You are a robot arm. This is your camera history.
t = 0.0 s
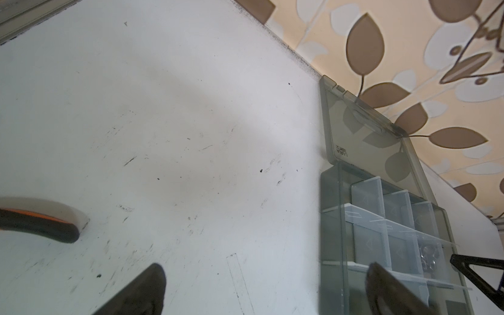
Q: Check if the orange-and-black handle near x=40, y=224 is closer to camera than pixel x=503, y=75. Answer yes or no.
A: yes
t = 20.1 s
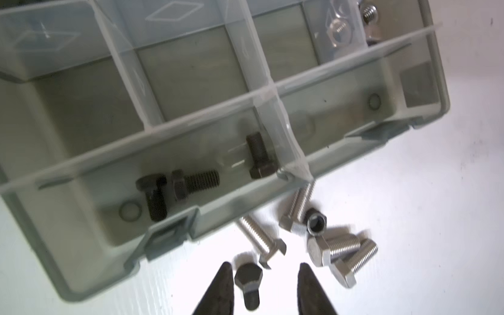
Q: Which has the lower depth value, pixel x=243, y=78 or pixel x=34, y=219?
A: pixel x=34, y=219
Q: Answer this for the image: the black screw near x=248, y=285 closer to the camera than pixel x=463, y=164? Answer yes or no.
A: yes
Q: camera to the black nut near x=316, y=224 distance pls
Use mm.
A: 191
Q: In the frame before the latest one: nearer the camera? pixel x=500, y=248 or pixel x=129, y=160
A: pixel x=129, y=160
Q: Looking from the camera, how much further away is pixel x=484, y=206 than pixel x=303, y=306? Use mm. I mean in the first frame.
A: 357
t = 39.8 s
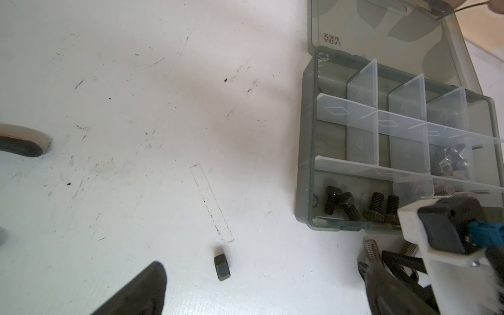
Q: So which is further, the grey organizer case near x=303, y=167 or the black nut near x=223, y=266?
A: grey organizer case
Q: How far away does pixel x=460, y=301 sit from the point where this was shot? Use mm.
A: 144
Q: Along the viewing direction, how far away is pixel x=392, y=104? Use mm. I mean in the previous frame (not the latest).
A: 202
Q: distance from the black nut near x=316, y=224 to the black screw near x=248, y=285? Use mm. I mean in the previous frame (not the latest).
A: 79
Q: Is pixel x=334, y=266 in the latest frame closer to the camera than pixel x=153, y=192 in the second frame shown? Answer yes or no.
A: no
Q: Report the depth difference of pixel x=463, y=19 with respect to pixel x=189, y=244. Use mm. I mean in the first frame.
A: 96
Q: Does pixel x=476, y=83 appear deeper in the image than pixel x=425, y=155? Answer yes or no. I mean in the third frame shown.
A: yes
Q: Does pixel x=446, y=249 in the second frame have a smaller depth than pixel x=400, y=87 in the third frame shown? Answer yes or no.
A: yes
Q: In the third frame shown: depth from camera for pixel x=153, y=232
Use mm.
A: 215
